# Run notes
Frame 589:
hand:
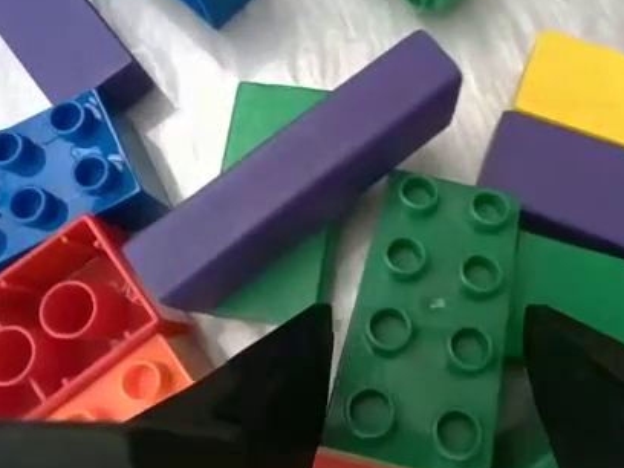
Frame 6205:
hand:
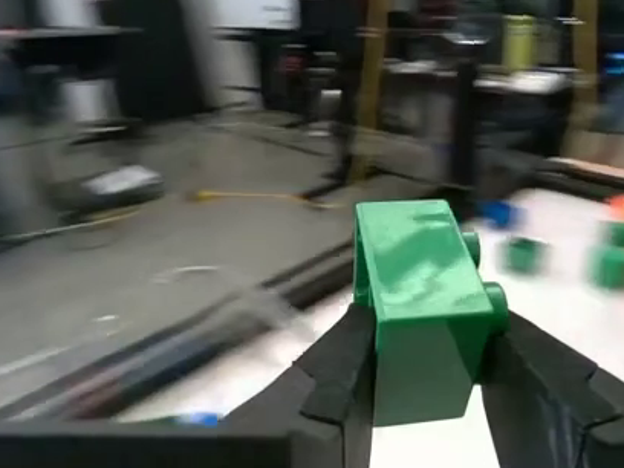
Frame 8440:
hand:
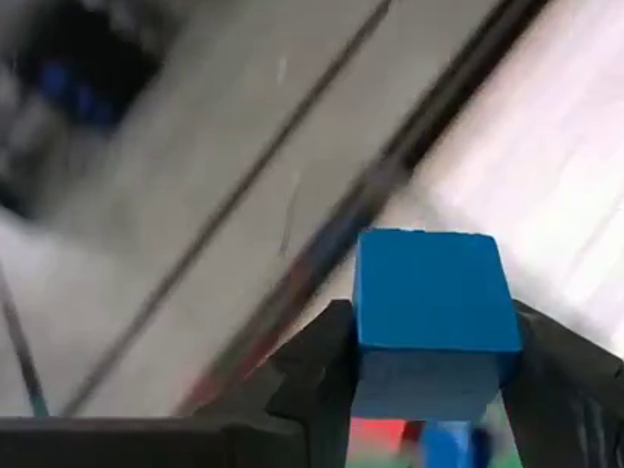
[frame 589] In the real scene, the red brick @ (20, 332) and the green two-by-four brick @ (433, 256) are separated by 94 mm, point to point.
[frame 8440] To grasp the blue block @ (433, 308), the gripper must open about 30 mm.
